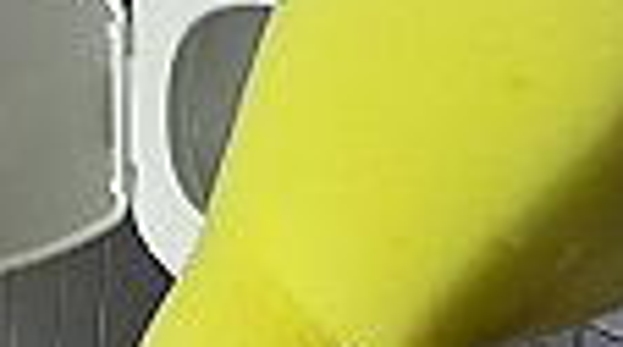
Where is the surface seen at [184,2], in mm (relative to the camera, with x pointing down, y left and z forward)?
(-180, 133, 493)

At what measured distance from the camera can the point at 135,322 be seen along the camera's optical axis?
3.326 ft

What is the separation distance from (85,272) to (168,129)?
0.51 metres

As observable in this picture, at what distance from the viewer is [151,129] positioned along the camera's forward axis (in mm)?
557

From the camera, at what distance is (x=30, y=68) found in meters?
0.53

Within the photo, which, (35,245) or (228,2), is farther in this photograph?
(35,245)

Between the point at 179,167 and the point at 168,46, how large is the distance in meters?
0.14

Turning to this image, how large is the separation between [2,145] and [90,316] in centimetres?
52.0

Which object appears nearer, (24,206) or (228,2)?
(228,2)

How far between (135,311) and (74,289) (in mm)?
151

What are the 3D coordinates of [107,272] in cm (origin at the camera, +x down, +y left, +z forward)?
(19.2, 39.7, 93.8)

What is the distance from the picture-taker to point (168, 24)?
51.7cm

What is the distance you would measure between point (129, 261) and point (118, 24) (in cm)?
55.4

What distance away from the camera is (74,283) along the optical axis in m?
0.89

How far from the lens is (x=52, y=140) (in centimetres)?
55.2

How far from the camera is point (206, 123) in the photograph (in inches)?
22.97

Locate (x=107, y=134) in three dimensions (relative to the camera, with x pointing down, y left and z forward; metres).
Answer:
(-0.047, 0.249, 0.581)

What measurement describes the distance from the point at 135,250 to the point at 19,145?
473 mm

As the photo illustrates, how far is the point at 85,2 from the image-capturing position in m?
0.55

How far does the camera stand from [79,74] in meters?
0.56
